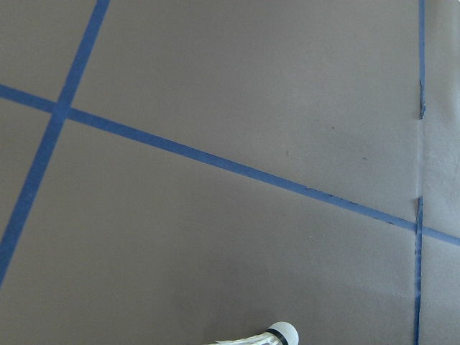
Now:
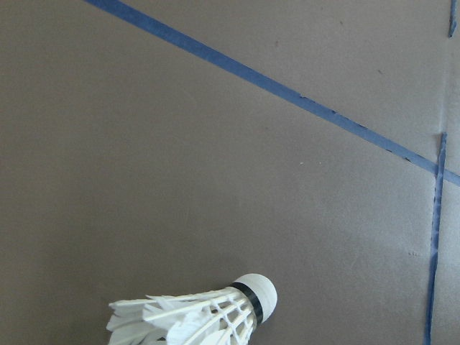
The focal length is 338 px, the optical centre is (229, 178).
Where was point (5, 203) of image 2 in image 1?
[128, 287]
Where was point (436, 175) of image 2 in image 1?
[416, 232]
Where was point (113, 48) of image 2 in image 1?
[183, 177]
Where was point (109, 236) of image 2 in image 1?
[188, 302]
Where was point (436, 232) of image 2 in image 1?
[418, 278]
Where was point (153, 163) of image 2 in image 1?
[211, 250]
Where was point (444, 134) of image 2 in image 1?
[420, 198]
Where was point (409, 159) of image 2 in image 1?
[392, 223]
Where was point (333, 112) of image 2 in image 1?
[331, 195]
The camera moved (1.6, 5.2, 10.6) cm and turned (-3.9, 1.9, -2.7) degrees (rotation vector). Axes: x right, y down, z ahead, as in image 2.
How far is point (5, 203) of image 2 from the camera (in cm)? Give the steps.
In image 1: (128, 287)
Lens distortion: small
Corrected for the turn = (128, 287) rotated by (3.9, -1.9, 2.7) degrees = (113, 258)
Disparity in x = 113 - 5 = 108 px
Pixels from centre = 113 - 229 = -116 px
Depth = (focal length * move right - pixels from centre * move ahead) / disparity = (338 * 1.6 - (-116) * 10.6) / 108 = (540.8 - (-1229.6)) / 108 = 1770.4 / 108 = 16.4 cm
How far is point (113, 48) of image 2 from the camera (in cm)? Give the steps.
In image 1: (183, 177)
Lens distortion: small
Corrected for the turn = (183, 177) rotated by (3.9, -1.9, 2.7) degrees = (172, 151)
Disparity in y = 151 - 48 = 103 px
Pixels from centre = 151 - 178 = -27 px
Depth = (focal length * move down - pixels from centre * move ahead) / disparity = (338 * 5.2 - (-27) * 10.6) / 103 = (1757.6 - (-286.2)) / 103 = 2043.8 / 103 = 19.8 cm
